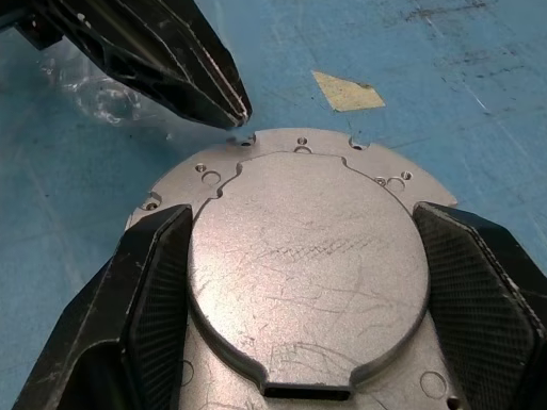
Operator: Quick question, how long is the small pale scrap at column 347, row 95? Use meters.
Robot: 0.029 meters.
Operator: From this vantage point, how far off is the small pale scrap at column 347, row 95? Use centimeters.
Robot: 19.5 centimeters, roughly.
